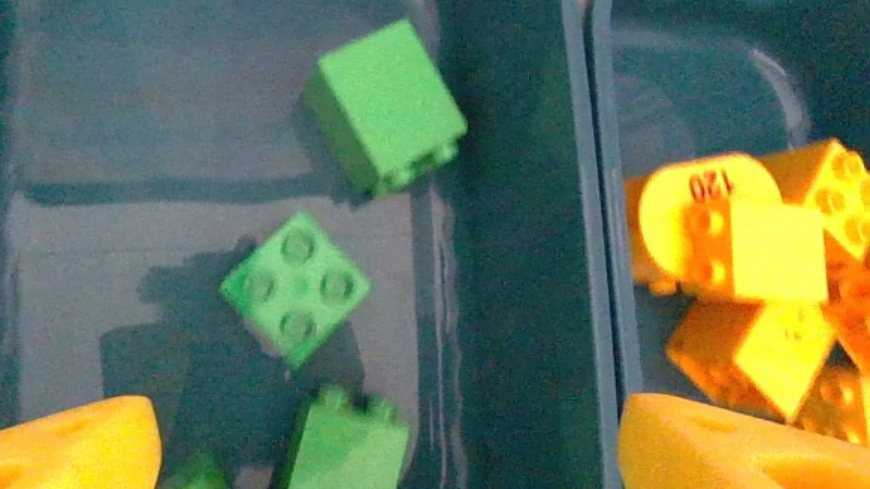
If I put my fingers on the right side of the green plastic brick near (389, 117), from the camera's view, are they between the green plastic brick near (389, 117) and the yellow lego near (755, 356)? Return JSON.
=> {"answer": "yes"}
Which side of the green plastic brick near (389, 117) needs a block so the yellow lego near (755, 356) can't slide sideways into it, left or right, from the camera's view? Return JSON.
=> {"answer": "right"}
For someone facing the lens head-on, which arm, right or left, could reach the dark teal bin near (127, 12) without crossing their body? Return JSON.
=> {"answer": "right"}
